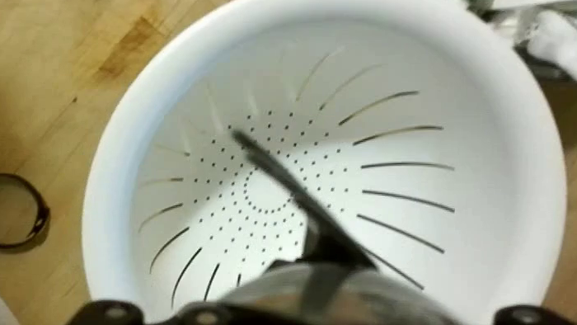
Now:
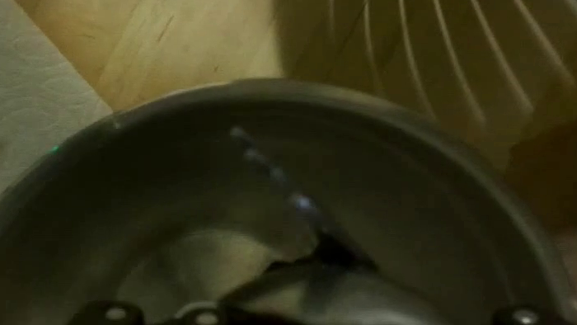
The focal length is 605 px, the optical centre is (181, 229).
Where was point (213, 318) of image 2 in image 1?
on the gripper
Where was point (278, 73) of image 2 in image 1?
hidden
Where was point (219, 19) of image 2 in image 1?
hidden
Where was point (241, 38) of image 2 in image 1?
hidden
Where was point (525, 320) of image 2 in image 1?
on the gripper
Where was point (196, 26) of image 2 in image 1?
hidden
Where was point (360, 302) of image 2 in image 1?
on the gripper
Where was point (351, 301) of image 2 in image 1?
on the gripper
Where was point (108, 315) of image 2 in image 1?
on the gripper
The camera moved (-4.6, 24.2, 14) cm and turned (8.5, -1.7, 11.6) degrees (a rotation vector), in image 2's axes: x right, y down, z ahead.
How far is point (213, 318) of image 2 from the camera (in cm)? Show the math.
Match in image 1: it moves with the camera, so can't triangulate
Estimated depth ≈ 12.5 cm
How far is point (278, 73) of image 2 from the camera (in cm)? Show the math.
Match in image 1: hidden, so can't triangulate
Estimated depth ≈ 34.4 cm
